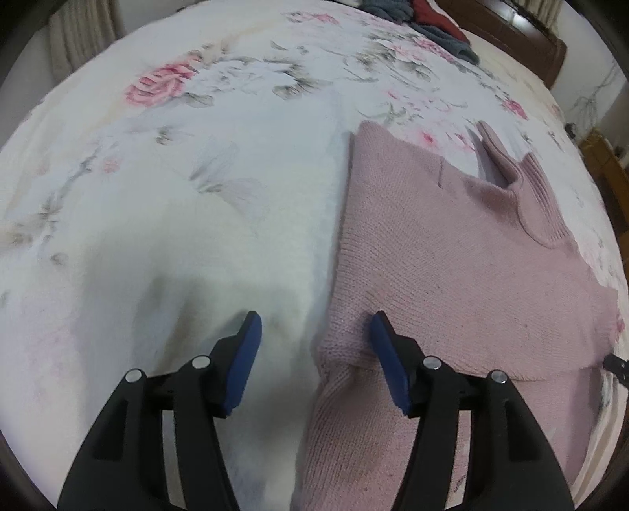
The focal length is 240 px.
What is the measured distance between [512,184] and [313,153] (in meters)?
0.190

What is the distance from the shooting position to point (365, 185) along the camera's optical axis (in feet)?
0.478

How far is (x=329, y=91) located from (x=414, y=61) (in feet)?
0.913

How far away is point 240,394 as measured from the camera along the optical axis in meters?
0.074

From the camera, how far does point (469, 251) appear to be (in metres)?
0.157

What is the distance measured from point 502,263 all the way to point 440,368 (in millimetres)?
153

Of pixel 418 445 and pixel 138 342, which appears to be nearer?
pixel 418 445

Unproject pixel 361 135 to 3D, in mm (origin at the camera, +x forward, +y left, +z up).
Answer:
(161, -34, 91)

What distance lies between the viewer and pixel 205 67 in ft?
0.677

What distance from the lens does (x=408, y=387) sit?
0.066m

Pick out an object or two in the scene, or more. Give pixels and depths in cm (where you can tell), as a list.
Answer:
- pink knit turtleneck sweater (451, 256): 15.0 cm
- floral bedsheet (196, 196): 12.5 cm
- wooden headboard (511, 35)

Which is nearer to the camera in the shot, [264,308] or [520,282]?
[264,308]

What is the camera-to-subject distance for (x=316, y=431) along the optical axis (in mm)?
93

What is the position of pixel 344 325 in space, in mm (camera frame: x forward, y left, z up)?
(114, -14, -33)

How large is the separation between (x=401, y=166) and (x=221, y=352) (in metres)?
0.165

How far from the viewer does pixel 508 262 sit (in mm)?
163

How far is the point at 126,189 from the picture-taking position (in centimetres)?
11.4

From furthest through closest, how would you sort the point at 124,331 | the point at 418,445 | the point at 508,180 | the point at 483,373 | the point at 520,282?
the point at 508,180
the point at 520,282
the point at 483,373
the point at 124,331
the point at 418,445
